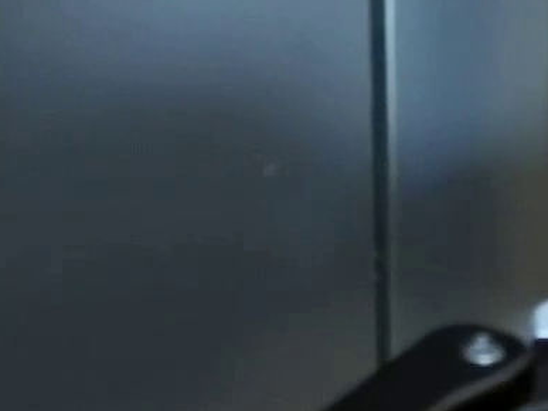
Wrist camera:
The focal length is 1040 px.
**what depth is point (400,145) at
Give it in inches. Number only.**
6.0

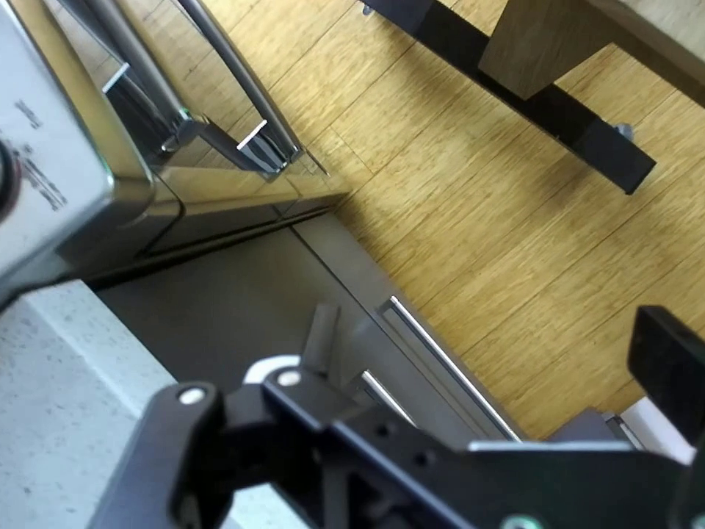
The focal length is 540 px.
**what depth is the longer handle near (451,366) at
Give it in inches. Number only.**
30.7

